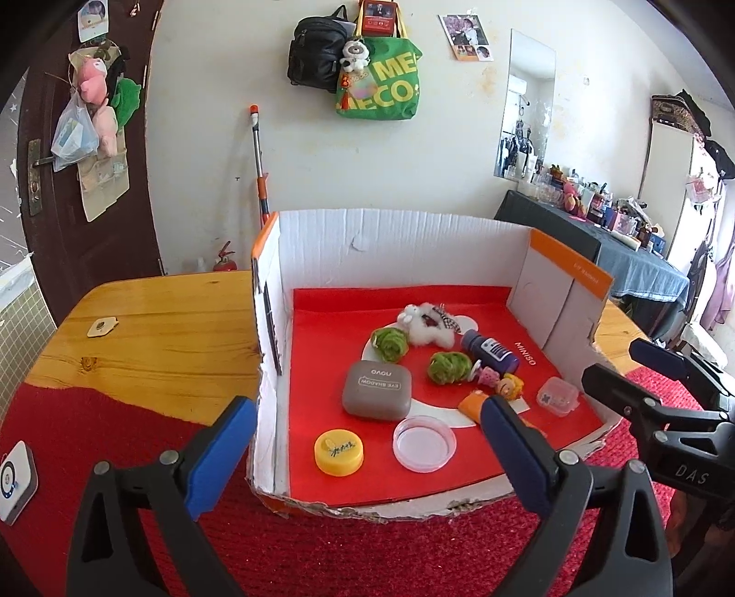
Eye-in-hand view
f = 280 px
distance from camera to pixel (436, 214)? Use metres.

Roughly 0.265 metres

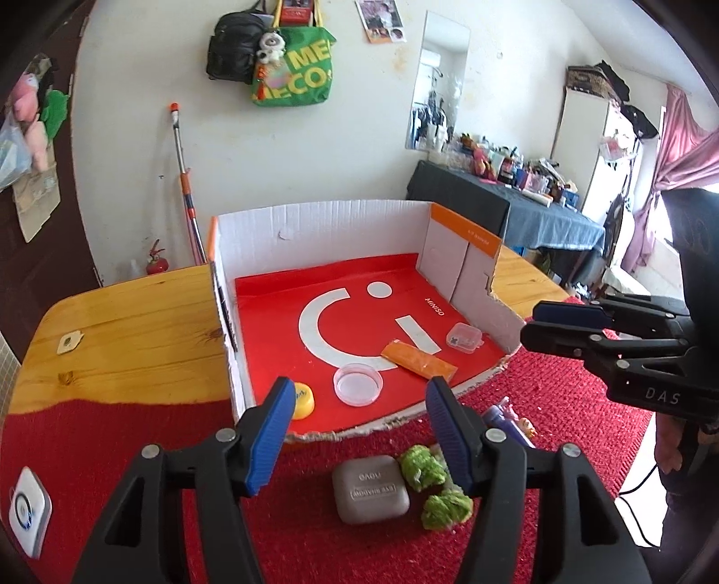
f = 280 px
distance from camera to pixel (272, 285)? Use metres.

Roughly 0.325 metres

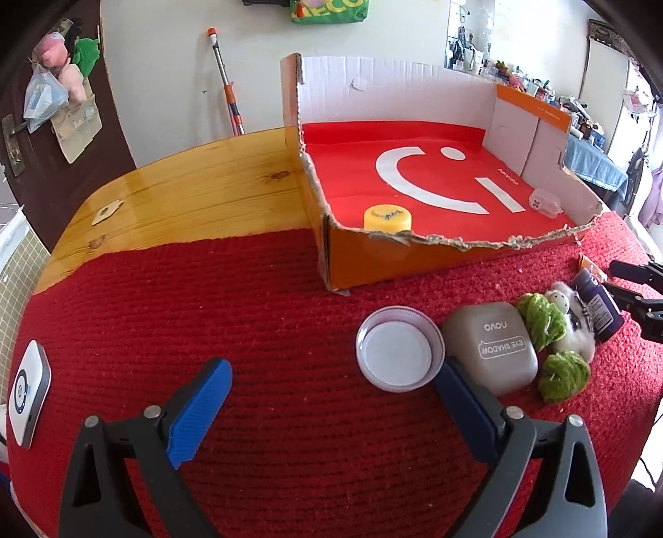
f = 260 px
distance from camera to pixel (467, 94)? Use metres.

Roughly 0.223 metres

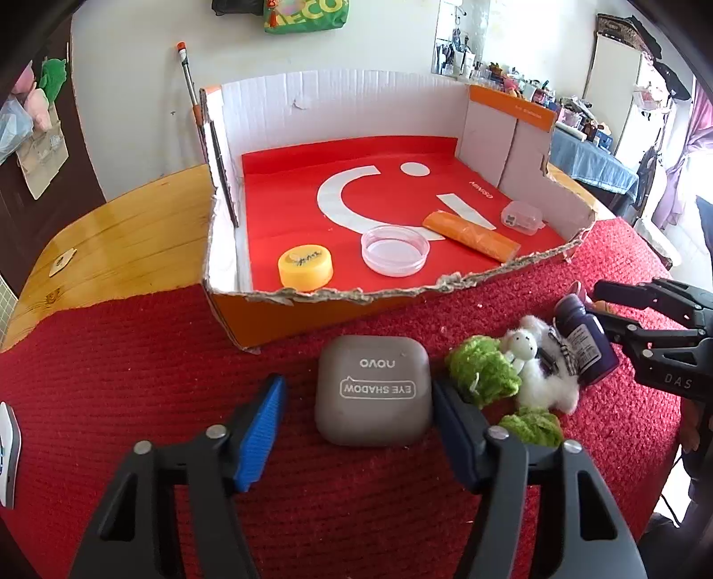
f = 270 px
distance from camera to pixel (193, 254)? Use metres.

Roughly 0.185 metres

